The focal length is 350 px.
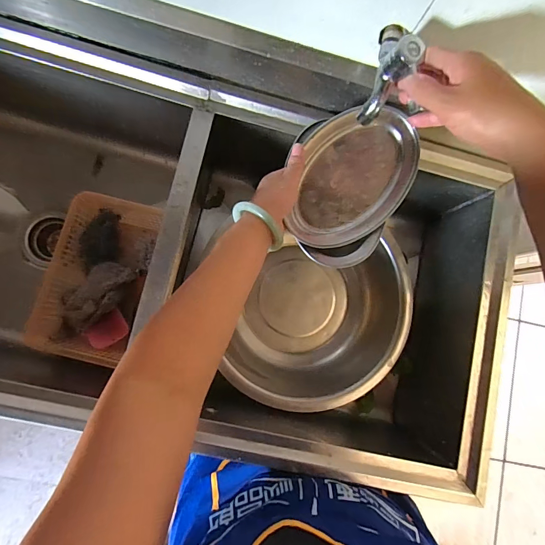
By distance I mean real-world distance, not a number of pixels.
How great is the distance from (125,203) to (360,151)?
431mm

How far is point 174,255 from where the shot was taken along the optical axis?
491 mm

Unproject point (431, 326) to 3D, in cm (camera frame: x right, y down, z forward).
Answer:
(30.1, 10.3, 66.8)

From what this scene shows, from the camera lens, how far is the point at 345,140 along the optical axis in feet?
1.603

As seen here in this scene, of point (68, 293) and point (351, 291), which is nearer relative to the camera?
point (68, 293)

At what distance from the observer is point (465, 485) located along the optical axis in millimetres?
493

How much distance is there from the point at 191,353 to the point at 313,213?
0.269 metres

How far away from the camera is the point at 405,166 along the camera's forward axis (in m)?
0.485

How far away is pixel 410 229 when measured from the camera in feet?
2.475

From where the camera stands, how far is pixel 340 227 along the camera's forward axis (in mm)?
500

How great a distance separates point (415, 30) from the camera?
14.78 inches

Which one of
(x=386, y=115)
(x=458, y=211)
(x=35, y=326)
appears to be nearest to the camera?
(x=386, y=115)

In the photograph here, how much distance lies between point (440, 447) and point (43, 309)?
2.187 feet

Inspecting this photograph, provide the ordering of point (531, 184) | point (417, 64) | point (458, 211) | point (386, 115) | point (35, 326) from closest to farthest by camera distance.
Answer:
1. point (531, 184)
2. point (417, 64)
3. point (386, 115)
4. point (35, 326)
5. point (458, 211)

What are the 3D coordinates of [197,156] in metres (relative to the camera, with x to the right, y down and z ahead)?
(-0.107, -0.165, 0.501)

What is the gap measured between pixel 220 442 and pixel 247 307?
0.939 feet

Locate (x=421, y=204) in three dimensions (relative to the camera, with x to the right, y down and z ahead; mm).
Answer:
(307, -140, 725)

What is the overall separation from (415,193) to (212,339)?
0.569m

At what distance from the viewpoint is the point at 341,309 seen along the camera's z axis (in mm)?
700

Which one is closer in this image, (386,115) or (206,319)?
(206,319)

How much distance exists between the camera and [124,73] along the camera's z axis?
1.664ft

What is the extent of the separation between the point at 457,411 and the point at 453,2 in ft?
1.687

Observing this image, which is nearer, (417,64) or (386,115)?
(417,64)
